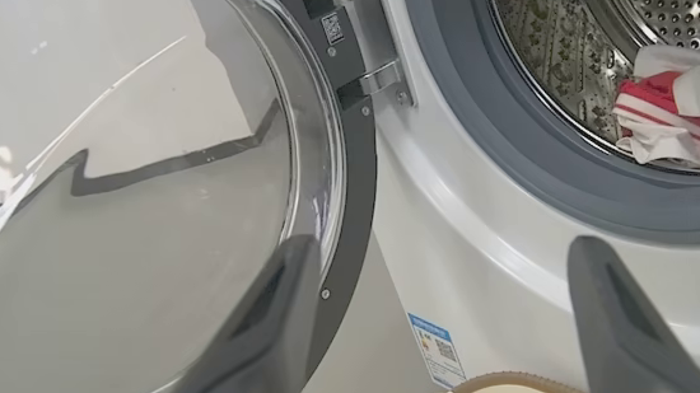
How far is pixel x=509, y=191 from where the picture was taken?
Around 17.9 inches
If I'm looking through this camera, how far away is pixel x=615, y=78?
Around 19.9 inches
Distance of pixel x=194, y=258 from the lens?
Around 17.2 inches
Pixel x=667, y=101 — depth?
Around 16.6 inches
